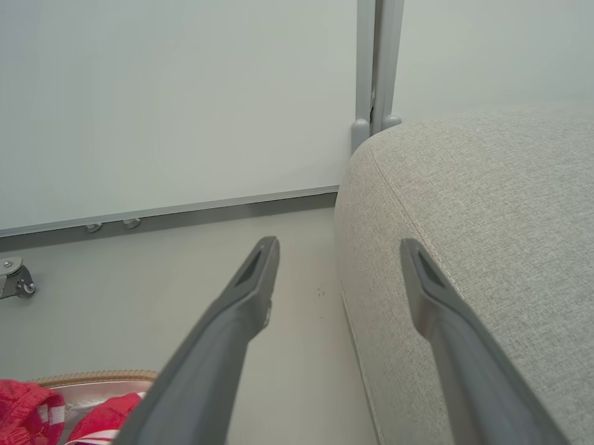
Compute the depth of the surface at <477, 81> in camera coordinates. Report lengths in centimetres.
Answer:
59.0 cm
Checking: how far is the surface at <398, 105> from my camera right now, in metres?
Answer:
0.615 m
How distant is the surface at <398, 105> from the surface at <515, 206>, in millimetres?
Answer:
467 mm
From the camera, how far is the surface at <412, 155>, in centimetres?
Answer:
30.2 cm
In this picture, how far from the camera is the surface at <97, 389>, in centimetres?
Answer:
37.1 cm
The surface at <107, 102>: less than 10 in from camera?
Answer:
no
